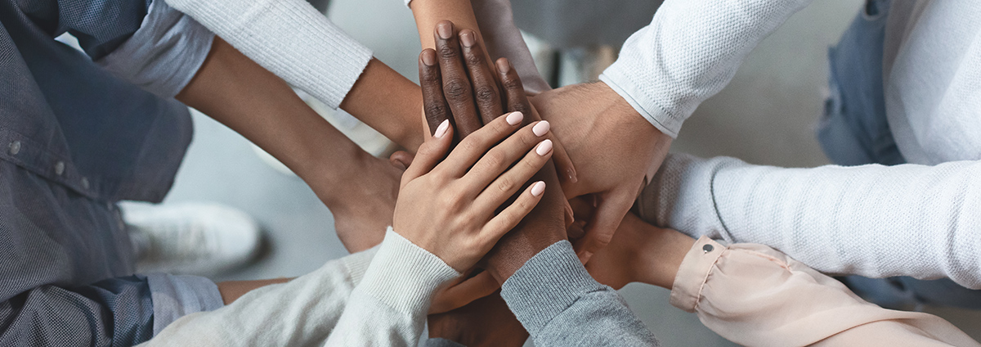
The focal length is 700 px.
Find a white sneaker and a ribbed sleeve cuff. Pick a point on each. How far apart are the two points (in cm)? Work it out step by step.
White sneaker: at (190, 237), depth ≈ 107.3 cm
Ribbed sleeve cuff: at (548, 286), depth ≈ 60.8 cm
Gap in the image plane ≈ 50.8 cm
Depth gap = 107.3 − 60.8 = 46.5 cm
Distance = √(gap in the image plane² + depth gap²) = √(50.8² + 46.5²) = 68.9 cm
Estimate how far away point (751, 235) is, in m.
0.75
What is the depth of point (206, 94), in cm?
78.6
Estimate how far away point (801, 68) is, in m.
1.25
